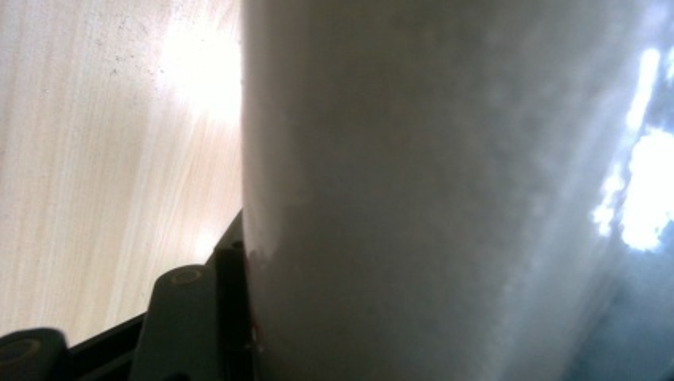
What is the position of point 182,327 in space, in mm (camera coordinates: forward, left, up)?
(58, 26, -23)

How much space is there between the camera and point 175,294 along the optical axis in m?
0.07

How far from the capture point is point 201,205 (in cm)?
18.0

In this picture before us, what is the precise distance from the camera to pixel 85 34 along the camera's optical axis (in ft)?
0.36

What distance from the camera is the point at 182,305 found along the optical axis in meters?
0.06

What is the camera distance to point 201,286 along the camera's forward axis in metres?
0.07

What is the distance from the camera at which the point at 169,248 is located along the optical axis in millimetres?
172

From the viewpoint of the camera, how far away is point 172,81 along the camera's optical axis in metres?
0.14

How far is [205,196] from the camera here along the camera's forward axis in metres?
0.18

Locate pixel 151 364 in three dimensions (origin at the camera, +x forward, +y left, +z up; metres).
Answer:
(0.050, 0.027, -0.025)

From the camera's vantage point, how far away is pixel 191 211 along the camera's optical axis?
0.18 metres
